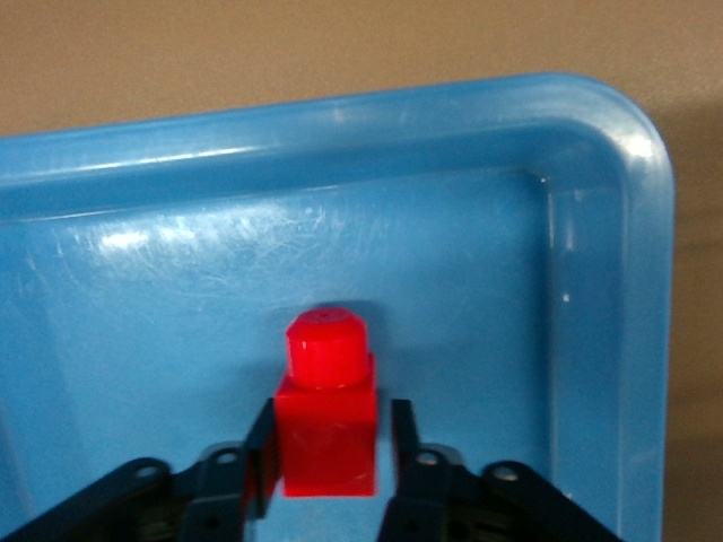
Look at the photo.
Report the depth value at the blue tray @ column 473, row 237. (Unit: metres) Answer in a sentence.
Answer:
The depth is 0.153 m.
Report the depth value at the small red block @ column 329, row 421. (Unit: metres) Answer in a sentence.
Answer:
The depth is 0.135 m.
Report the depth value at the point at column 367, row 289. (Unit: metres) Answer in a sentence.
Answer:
The depth is 0.158 m.
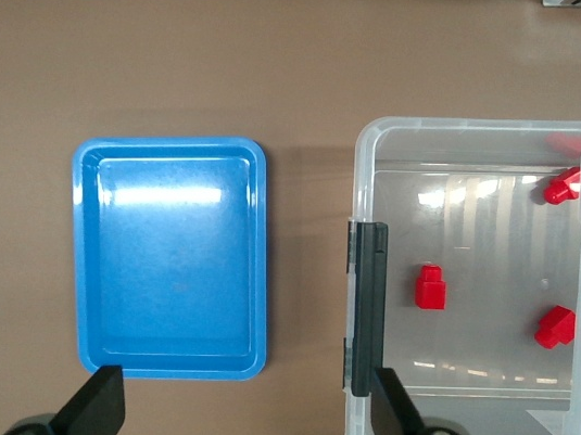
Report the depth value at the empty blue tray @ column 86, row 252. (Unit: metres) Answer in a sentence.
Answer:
The depth is 0.570 m.
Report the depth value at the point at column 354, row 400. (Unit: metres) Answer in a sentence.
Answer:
The depth is 0.427 m.
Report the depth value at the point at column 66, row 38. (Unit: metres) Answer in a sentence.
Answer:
The depth is 0.584 m.
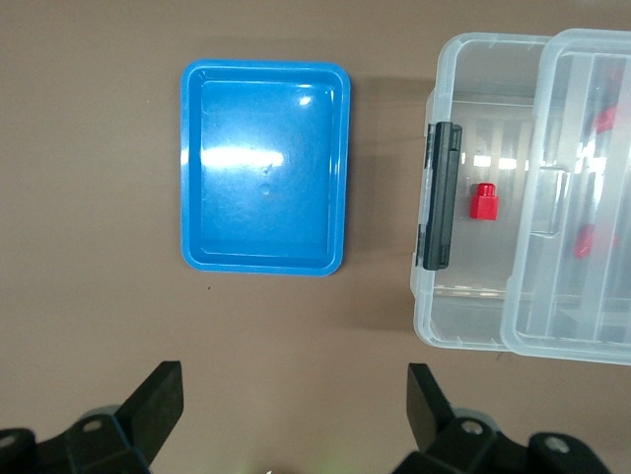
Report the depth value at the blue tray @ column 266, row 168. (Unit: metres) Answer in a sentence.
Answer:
The depth is 0.631 m.
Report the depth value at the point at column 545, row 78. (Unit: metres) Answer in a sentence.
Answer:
The depth is 0.430 m.
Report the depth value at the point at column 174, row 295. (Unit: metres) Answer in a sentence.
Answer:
The depth is 0.664 m.
